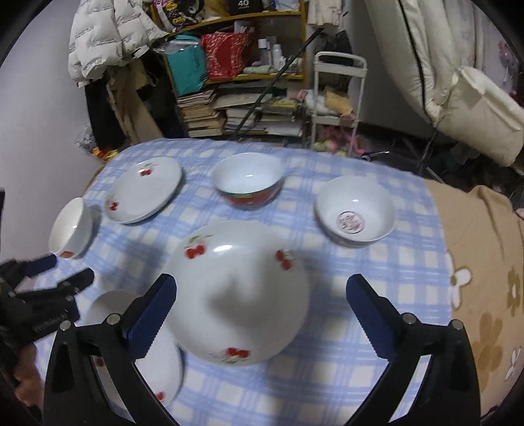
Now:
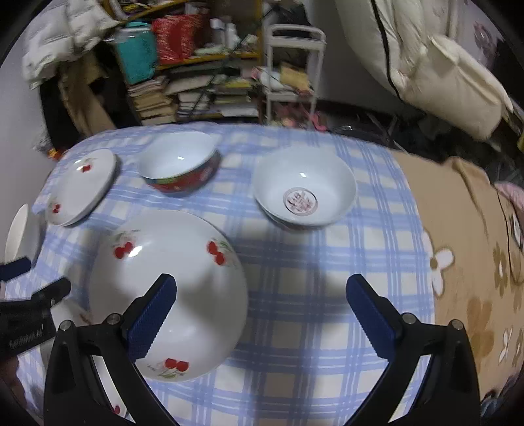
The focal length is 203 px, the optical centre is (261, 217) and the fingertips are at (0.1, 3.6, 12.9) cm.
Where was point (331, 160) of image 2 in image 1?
[376, 189]
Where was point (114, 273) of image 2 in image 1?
[183, 271]
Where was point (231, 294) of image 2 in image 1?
[293, 294]
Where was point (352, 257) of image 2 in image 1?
[389, 270]
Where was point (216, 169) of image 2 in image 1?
[281, 189]
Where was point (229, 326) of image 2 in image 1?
[291, 320]
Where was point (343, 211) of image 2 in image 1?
[385, 232]
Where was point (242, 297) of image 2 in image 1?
[303, 297]
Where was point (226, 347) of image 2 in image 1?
[286, 338]
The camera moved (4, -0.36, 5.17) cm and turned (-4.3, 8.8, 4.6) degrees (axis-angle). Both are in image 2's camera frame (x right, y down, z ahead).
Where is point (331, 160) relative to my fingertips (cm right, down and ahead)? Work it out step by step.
Same point in image 1: (376, 189)
Lens distortion: too large to triangulate
Depth ≈ 23.2 cm
Right of the camera ≈ 8.6 cm
Down from the camera ≈ -7.0 cm
Offset = (right, down, depth) - fingertips = (8.6, -7.0, 23.2) - (0.1, 3.6, 12.9) = (8.5, -10.6, 10.3) cm
Is that point where the fingertips would close? no
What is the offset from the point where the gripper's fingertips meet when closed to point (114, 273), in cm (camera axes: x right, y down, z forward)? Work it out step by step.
Same point in image 1: (183, 271)
Lens distortion: too large to triangulate
Depth ≈ 19.3 cm
Right of the camera ≈ -18.0 cm
Down from the camera ≈ 6.8 cm
Offset = (right, down, depth) - fingertips = (-18.0, 6.8, 19.3) - (0.1, 3.6, 12.9) = (-18.1, 3.2, 6.4) cm
Is that point where the fingertips would close? no
